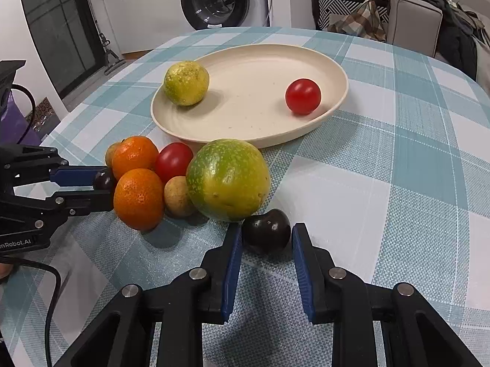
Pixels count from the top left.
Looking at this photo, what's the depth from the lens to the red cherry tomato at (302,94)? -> 17.9 cm.
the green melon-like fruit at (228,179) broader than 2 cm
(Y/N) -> Y.
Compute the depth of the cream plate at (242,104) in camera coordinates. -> Close to 21.7 cm.
